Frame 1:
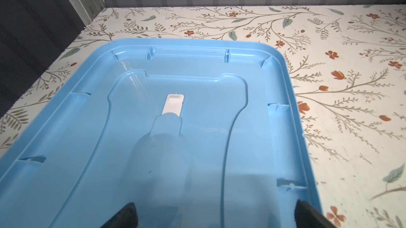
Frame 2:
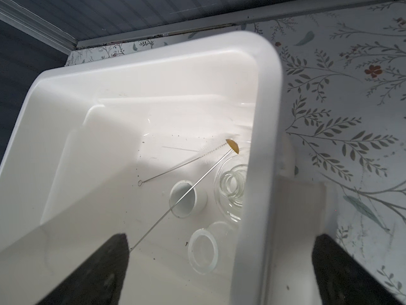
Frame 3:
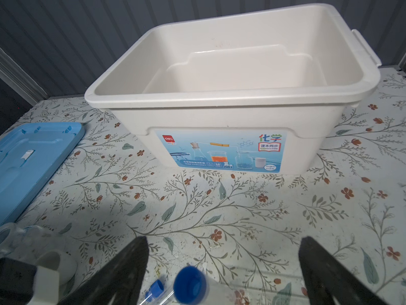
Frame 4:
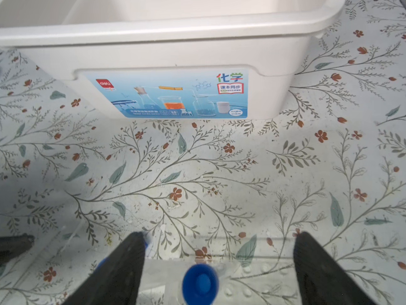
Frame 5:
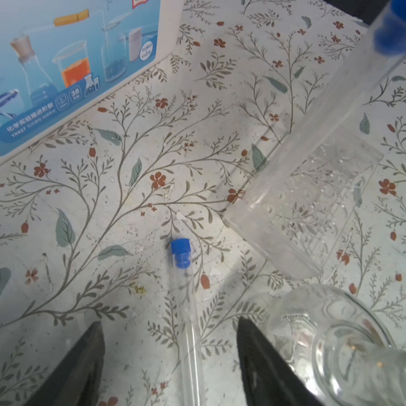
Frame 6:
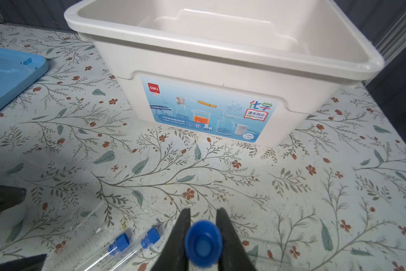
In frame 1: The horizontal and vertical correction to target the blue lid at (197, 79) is 0.020m to the left and 0.040m up.
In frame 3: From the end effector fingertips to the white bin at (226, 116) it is 0.131m.
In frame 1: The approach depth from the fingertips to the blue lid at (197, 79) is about 0.133m.
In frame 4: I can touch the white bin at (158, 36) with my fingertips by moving 0.046m to the left, 0.069m up and 0.115m forward.
